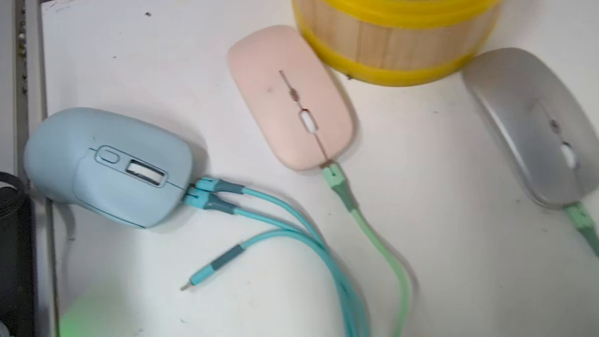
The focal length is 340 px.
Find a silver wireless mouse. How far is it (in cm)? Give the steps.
Pixel: (528, 105)
Endpoints: (496, 49), (582, 198)
Apparent size = √((582 − 496)² + (198 − 49)²) = 172 px
True size ≈ 10.8 cm
Depth = focal length × true size / apparent size = 340 × 10.8 / 172 = 21.3 cm
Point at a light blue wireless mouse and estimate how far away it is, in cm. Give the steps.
Pixel: (108, 162)
Endpoints: (29, 138), (185, 189)
Apparent size = √((185 − 29)² + (189 − 138)²) = 164 px
True size ≈ 9.7 cm
Depth = focal length × true size / apparent size = 340 × 9.7 / 164 = 20.1 cm
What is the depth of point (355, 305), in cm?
19.7
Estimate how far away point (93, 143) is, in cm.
20.6
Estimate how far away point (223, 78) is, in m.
0.26
